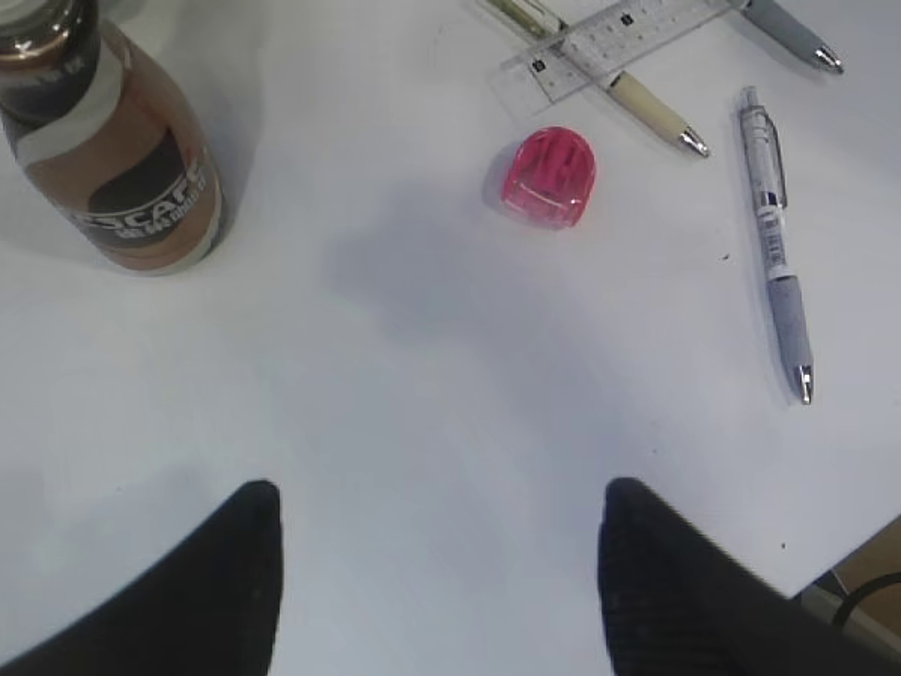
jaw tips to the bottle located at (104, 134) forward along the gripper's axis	4.9 inches
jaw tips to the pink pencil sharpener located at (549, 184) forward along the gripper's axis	8.7 inches
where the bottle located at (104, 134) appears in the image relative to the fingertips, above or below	above
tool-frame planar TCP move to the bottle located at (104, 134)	3.9 inches left, then 2.0 inches up
